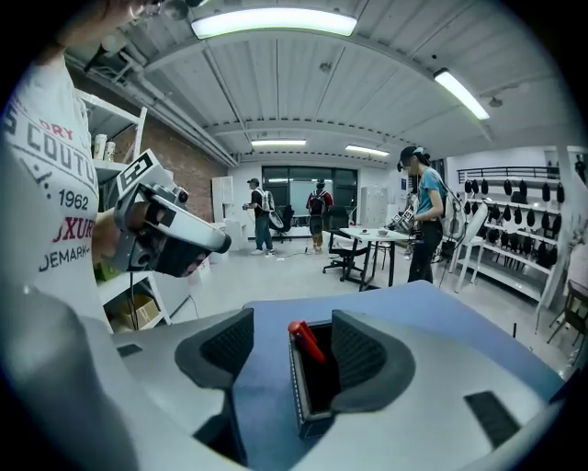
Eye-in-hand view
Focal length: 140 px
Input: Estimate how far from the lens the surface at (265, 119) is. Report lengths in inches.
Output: 83.7
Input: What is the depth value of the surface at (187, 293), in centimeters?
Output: 140.5
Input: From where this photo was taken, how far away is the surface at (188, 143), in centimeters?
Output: 190.0
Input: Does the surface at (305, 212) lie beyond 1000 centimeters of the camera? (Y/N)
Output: N
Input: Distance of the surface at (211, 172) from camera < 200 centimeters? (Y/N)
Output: N
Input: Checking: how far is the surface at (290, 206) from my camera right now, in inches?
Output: 160.8
